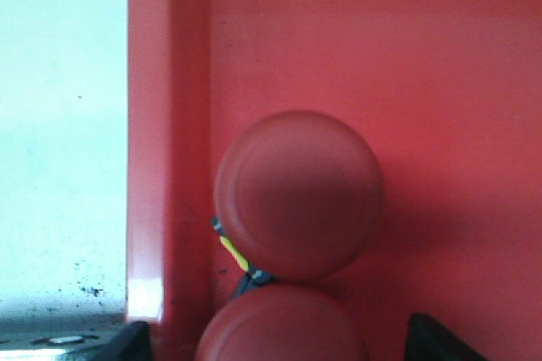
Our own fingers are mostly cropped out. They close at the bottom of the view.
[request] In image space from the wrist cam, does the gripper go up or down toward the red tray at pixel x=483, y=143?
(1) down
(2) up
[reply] 2
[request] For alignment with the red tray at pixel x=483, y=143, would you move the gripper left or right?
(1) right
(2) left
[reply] 1
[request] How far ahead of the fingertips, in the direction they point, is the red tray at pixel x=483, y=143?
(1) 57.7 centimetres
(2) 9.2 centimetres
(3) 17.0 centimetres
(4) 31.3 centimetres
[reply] 2
